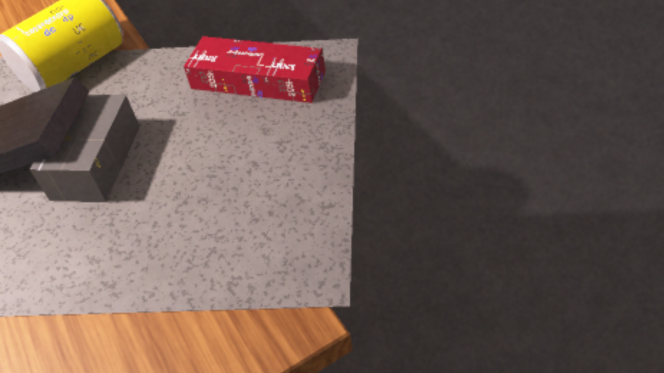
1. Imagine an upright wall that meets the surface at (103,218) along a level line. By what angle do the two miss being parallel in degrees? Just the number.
90
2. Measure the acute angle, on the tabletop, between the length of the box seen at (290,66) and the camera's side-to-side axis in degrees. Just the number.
16
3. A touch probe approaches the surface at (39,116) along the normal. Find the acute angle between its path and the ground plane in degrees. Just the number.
68
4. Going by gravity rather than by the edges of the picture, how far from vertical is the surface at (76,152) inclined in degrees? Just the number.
90
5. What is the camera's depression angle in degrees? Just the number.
49
